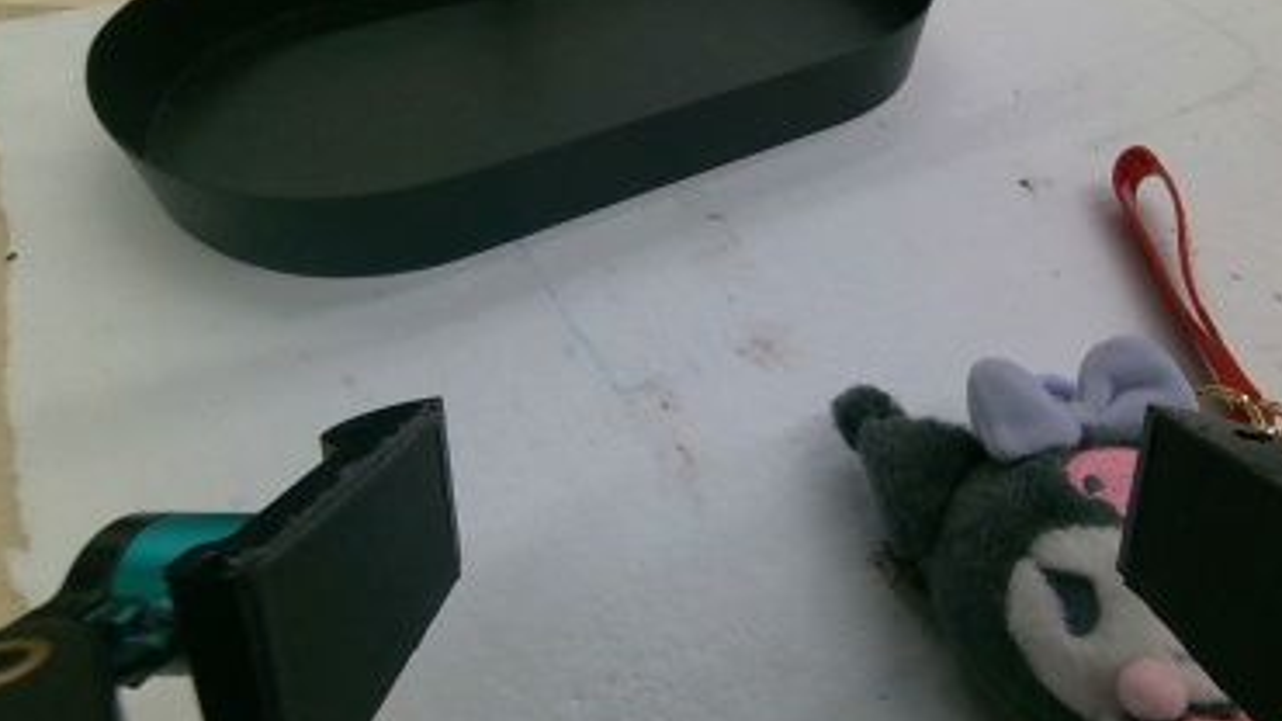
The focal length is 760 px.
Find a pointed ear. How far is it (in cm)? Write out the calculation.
Pixel: (1023, 424)
Edges: (982, 437), (1045, 388)
Size in pixels = sqrt((1045 - 982)**2 + (437 - 388)**2) = 80 px
Actual size ~ 1.7 cm
Distance from the camera = focal length * actual size / size in pixels = 760 * 1.7 / 80 = 16.1 cm
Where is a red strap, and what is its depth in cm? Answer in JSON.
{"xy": [1138, 164], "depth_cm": 25.4}
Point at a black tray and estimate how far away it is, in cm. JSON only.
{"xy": [365, 126], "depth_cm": 25.7}
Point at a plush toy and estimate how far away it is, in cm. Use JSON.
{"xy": [1003, 490], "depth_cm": 14.9}
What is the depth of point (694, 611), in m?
0.17
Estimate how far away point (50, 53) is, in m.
0.27
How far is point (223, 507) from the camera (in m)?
0.18
